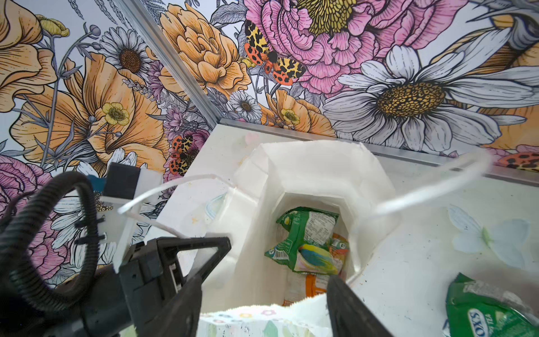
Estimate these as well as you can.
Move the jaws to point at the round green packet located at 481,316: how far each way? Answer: Shift 290 mm right and 176 mm down.
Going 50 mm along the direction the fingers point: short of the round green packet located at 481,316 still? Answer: Yes
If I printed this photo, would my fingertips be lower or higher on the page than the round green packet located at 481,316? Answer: In the photo, the fingertips appear higher than the round green packet located at 481,316.
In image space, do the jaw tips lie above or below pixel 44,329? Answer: The jaw tips appear above pixel 44,329 in the 2D image.
